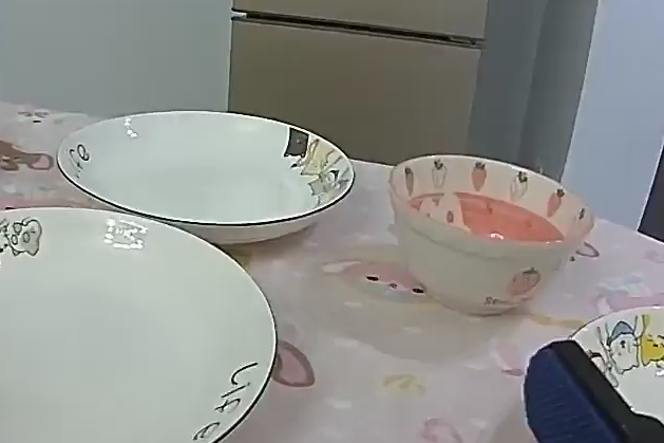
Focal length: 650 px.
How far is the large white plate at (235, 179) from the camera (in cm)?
46.7
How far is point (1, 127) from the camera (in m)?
0.562
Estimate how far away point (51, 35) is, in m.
2.026
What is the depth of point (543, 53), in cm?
165.3
